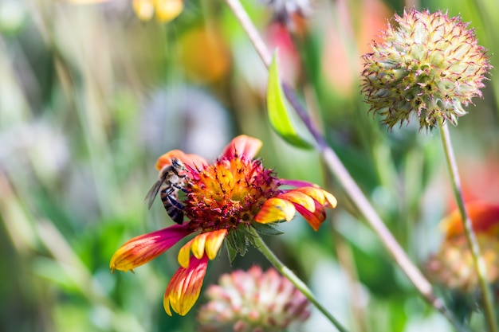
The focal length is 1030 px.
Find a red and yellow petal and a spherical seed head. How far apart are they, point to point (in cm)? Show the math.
Red and yellow petal: pixel (147, 247), depth ≈ 19.6 cm
Spherical seed head: pixel (424, 69), depth ≈ 18.6 cm
Difference in the image plane ≈ 6.1 cm
Depth difference = 19.6 - 18.6 = 1.0 cm
Total distance = sqrt(difference in the image plane^2 + depth difference^2) = sqrt(6.1^2 + 1.0^2) = 6.2 cm
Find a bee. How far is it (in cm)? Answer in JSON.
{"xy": [170, 189], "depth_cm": 23.1}
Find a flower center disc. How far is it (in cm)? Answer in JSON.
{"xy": [228, 193], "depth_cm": 20.7}
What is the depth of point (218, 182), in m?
0.21
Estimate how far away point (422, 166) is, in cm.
28.4
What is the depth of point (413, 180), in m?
0.27
